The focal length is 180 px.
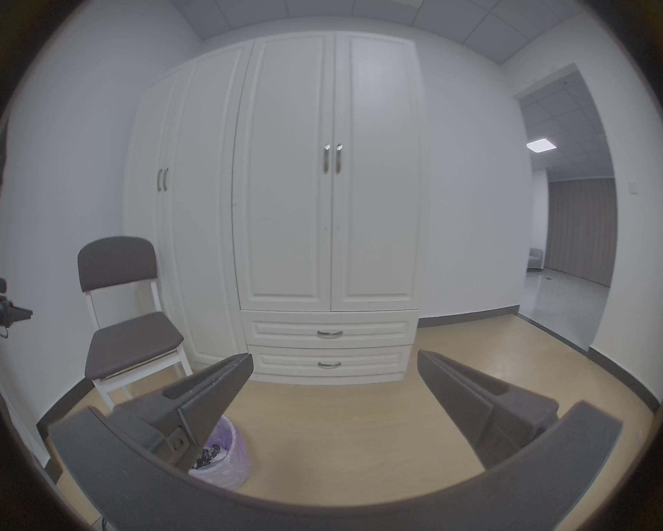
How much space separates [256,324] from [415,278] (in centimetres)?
72.5

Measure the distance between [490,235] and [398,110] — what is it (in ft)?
4.45

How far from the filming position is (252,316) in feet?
2.40

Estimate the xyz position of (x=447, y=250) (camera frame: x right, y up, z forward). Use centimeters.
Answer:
(90.9, 12.2, 124.8)

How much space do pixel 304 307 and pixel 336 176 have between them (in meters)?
0.53

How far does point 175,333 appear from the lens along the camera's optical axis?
495 mm

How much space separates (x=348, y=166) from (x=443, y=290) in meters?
1.25

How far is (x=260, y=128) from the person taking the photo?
574 mm

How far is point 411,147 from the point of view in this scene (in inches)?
23.59

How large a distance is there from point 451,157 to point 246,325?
5.699 ft

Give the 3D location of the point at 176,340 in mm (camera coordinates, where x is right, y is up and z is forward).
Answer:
(-533, -256, 465)

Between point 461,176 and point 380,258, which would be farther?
point 461,176

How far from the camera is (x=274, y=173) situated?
0.62m

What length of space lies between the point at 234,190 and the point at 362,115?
1.937ft

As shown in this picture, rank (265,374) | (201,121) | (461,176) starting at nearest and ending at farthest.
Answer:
(201,121)
(265,374)
(461,176)

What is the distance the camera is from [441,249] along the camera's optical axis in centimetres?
124.7

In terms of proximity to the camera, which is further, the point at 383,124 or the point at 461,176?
the point at 461,176

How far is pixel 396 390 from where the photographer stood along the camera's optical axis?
775 mm

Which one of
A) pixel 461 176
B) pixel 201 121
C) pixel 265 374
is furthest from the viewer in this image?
pixel 461 176

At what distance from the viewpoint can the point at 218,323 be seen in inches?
29.28

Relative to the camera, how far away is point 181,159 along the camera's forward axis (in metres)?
0.58

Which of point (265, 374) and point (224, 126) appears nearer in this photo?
point (224, 126)

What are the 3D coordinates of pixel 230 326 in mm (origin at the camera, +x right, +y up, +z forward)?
(-475, -282, 747)
